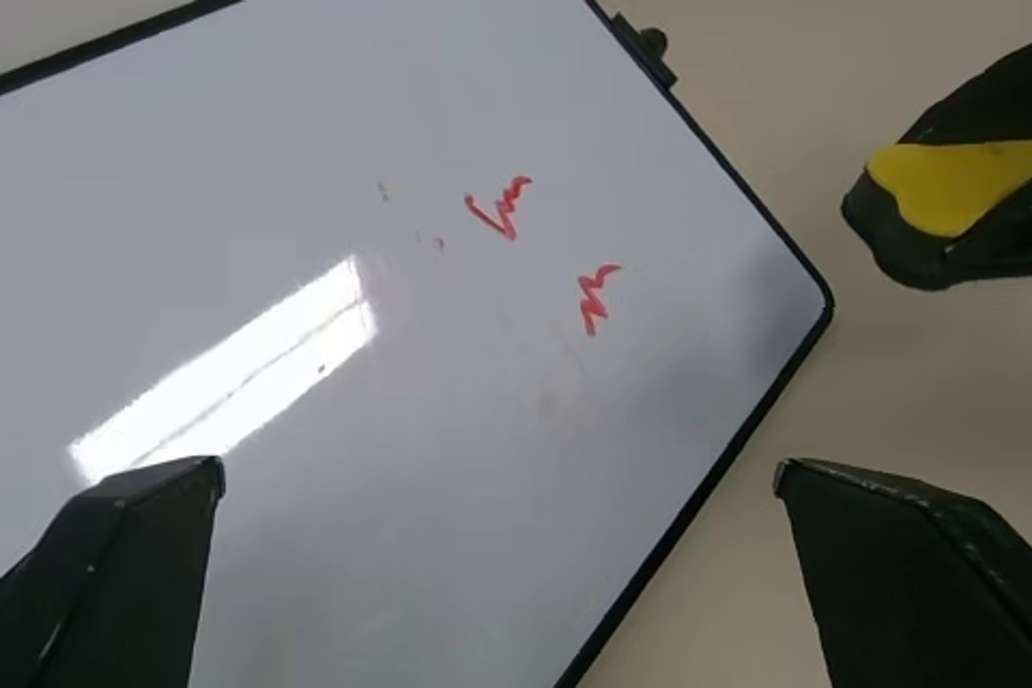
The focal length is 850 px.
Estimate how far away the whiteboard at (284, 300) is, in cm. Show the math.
Real size ≈ 19.4 cm
Endpoints: (52, 64), (601, 622)
Size in the image = sqrt((601 - 52)^2 + (622 - 64)^2) = 783 px
Distance from the camera = focal length * real size / size in the image = 850 * 19.4 / 783 = 21.1 cm
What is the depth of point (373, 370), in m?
0.213
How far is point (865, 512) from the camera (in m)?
0.085
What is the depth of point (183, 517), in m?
0.090
